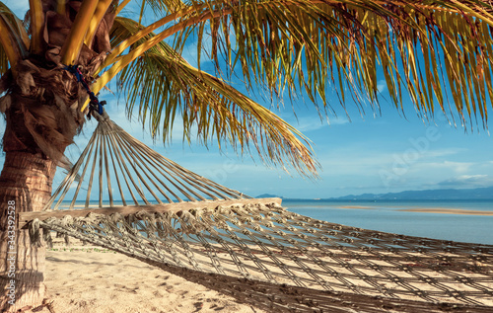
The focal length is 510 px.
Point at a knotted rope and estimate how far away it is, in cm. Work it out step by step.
Position in the image: (92, 96)
Edges: (72, 65), (100, 115)
Apparent size = sqrt((100 - 72)^2 + (115 - 65)^2) = 57 px
Physical size: about 23.0 cm
Distance from the camera = focal length * physical size / apparent size = 510 * 23.0 / 57 = 205.8 cm
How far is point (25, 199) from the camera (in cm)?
197.2
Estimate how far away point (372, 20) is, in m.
1.965
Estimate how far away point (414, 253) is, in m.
1.713
